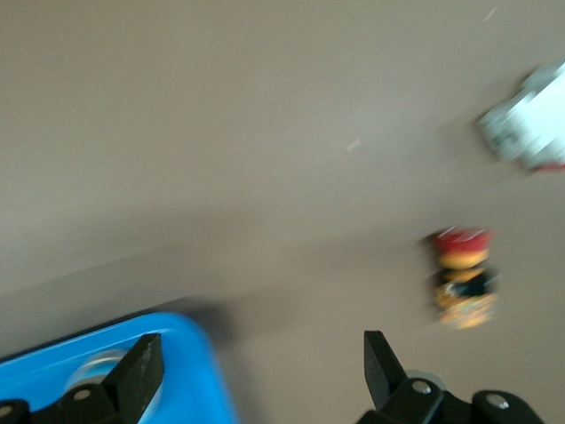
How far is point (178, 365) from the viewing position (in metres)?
0.282

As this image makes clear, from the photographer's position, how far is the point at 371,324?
30.2cm

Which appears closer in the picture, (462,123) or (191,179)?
(191,179)

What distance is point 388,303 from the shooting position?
0.994 feet

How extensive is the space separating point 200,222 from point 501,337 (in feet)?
0.975

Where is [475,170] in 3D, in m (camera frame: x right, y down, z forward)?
(0.173, -0.037, 0.304)

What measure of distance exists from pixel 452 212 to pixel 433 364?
0.462 ft

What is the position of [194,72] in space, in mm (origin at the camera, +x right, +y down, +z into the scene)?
(-69, -110, 270)

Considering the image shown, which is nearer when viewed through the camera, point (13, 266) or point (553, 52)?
point (13, 266)

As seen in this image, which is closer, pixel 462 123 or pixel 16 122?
pixel 16 122

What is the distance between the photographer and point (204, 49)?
10.61 inches

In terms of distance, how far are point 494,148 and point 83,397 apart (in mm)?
341

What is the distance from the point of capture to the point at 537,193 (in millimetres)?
314

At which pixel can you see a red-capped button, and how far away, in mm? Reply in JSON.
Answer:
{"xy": [463, 276], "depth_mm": 281}

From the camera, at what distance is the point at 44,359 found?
0.792 feet

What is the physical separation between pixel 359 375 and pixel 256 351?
0.096 meters

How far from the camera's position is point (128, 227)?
27.2cm

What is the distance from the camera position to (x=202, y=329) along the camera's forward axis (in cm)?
28.4
